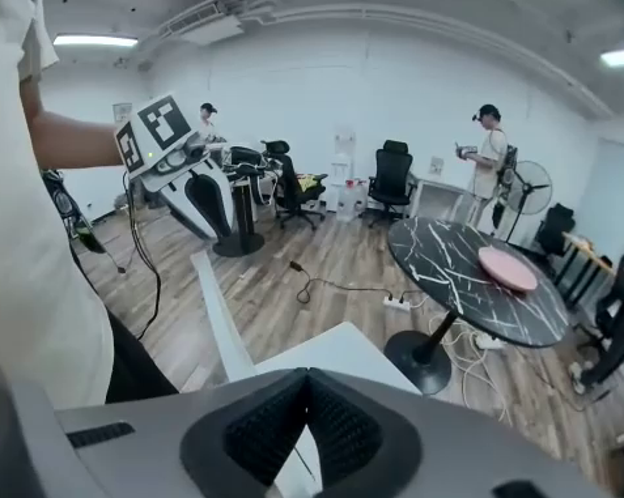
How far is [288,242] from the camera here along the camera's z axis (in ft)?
7.046

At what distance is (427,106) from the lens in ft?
7.313

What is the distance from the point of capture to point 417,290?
5.050 ft

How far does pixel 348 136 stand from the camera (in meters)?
2.629

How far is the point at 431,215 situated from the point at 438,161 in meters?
0.804

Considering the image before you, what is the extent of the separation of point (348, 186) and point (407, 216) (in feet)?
3.523

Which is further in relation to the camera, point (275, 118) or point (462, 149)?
point (275, 118)

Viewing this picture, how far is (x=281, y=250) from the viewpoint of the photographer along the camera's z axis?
6.578 feet

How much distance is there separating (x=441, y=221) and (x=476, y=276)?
1.585ft

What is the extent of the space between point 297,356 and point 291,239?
1.686 m

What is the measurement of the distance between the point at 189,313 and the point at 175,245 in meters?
1.205

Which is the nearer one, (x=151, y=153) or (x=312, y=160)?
(x=151, y=153)

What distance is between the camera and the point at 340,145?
2710 millimetres

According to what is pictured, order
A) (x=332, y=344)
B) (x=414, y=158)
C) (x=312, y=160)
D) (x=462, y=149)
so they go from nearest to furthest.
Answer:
(x=332, y=344) → (x=462, y=149) → (x=414, y=158) → (x=312, y=160)

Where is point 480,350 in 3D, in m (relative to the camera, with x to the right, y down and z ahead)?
(1.164, 0.657, 1.007)

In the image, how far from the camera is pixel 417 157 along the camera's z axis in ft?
8.433

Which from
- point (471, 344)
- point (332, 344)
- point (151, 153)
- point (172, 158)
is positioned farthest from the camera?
point (471, 344)

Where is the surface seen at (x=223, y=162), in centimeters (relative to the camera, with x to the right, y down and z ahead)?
(-75.3, -75.7, 158.5)

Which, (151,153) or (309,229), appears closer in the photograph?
(151,153)

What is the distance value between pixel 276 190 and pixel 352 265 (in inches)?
47.66

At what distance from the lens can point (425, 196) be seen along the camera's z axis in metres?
2.756

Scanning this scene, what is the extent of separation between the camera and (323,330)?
3.852 feet

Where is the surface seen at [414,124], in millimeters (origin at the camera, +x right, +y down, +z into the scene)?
(1384, -1735, 2392)
